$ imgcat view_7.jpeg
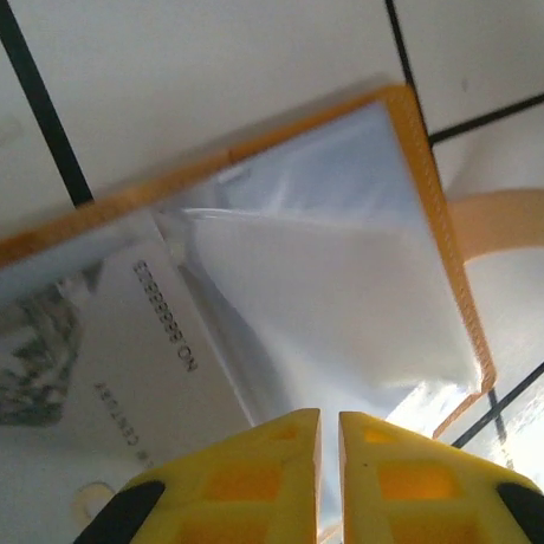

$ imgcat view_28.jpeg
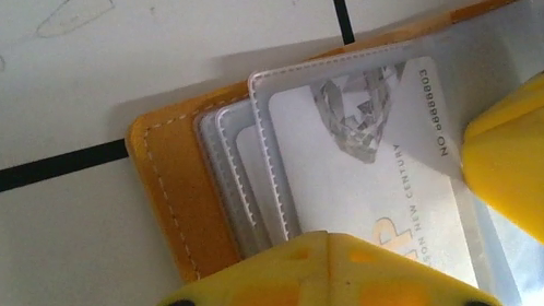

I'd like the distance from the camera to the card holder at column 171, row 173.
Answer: 8.9 cm.
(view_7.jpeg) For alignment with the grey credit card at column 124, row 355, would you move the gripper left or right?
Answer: Left.
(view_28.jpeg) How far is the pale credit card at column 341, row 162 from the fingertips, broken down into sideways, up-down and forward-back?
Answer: Right: 0.4 cm, up: 1.3 cm and forward: 1.6 cm.
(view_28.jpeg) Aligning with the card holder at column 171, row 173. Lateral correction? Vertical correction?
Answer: Left: 3.1 cm and up: 1.9 cm.
